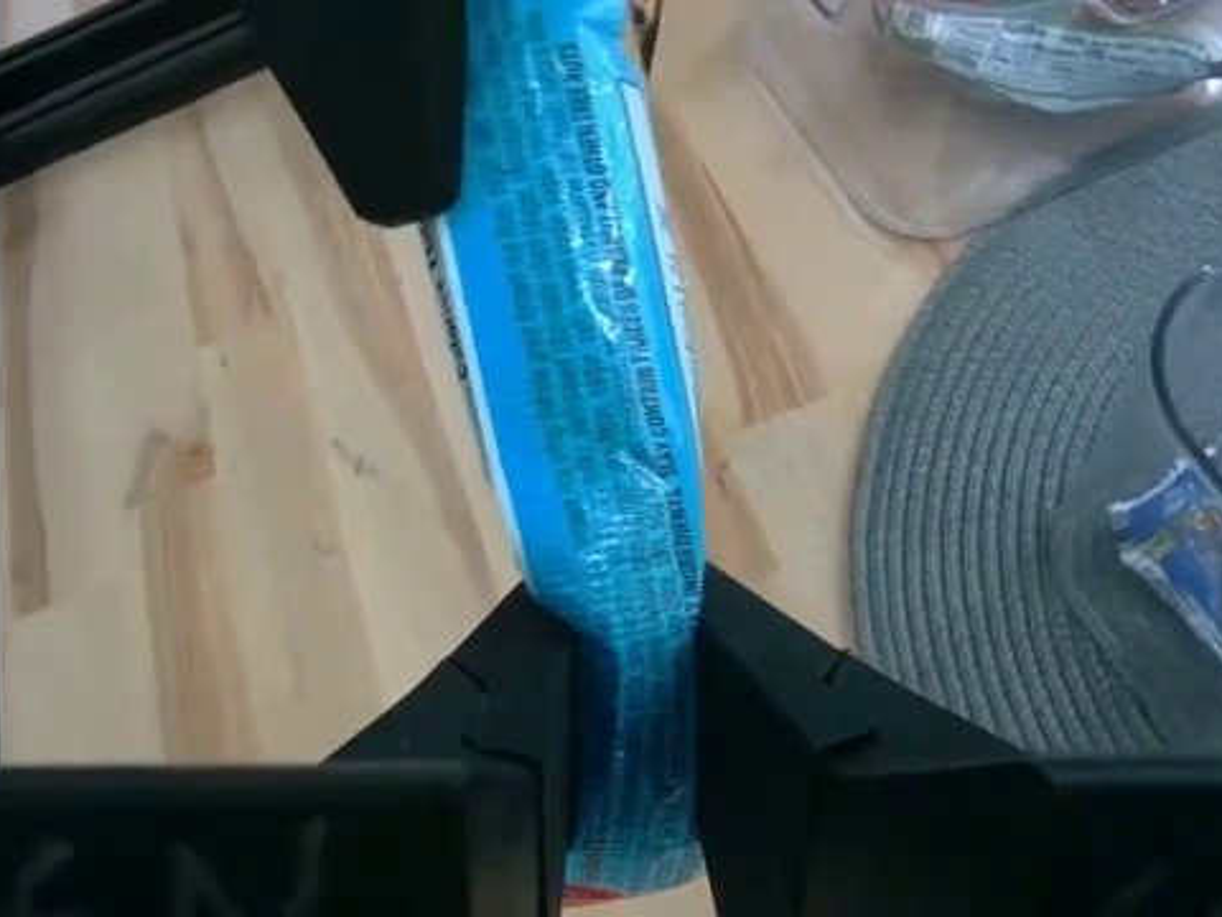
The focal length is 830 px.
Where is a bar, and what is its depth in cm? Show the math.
Pixel: (576, 360)
Edges: (490, 459), (698, 423)
Size in pixels = sqrt((698 - 490)^2 + (459 - 423)^2) = 211 px
True size ≈ 2.2 cm
Distance from the camera = focal length * true size / size in pixels = 830 * 2.2 / 211 = 8.7 cm
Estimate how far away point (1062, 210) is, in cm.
28.7
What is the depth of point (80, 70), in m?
0.42
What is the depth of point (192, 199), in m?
0.39
